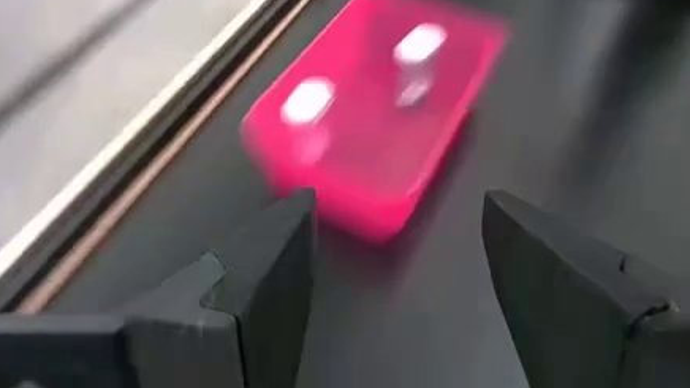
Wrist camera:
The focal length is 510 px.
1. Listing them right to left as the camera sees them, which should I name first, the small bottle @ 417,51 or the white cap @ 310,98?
the small bottle
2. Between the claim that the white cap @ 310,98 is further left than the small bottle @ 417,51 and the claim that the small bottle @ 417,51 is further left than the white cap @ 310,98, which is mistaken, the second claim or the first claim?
the second claim
